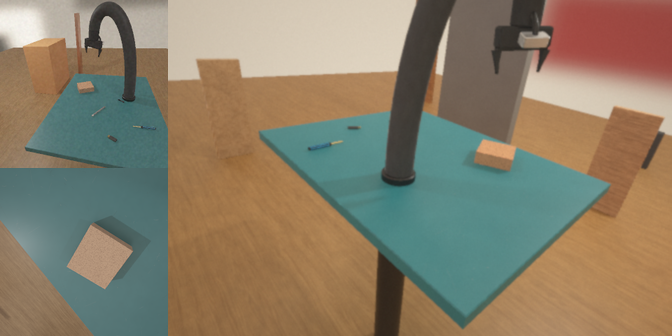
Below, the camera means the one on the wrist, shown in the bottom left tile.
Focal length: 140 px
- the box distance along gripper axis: 24 centimeters
